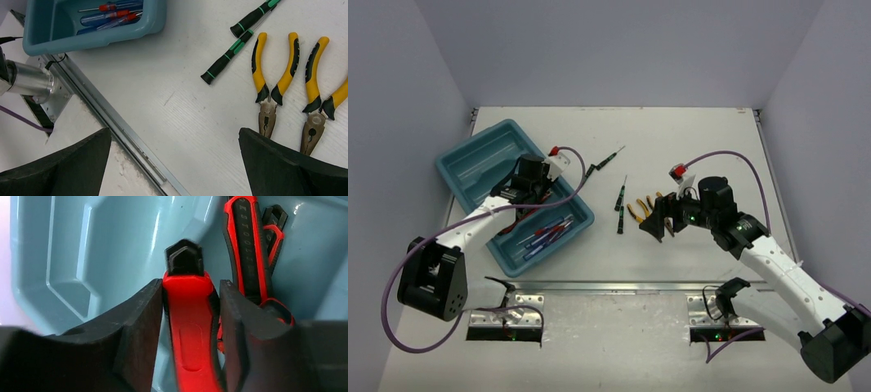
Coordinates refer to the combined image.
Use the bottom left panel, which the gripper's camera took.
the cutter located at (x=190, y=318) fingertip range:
2.1 cm
